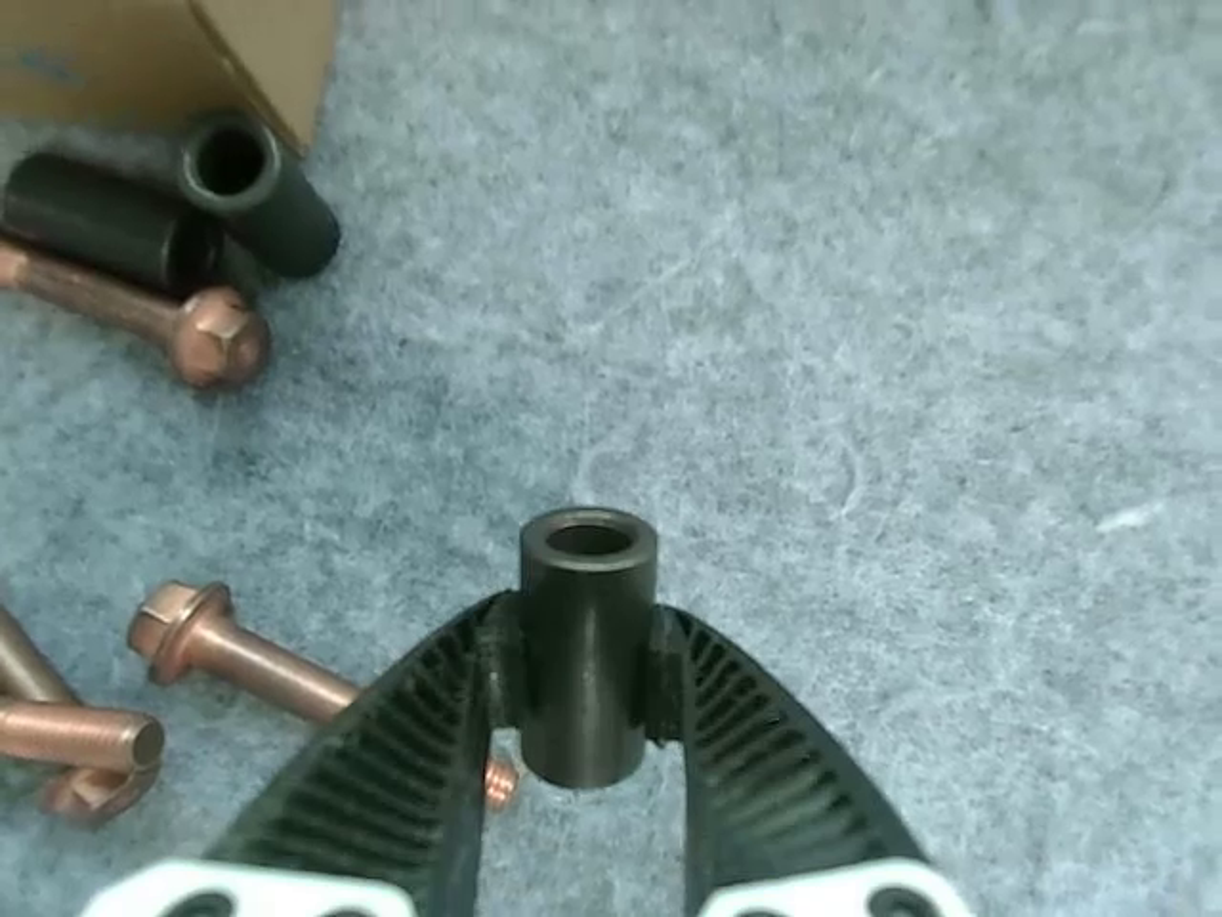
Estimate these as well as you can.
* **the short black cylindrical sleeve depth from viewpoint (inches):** 4
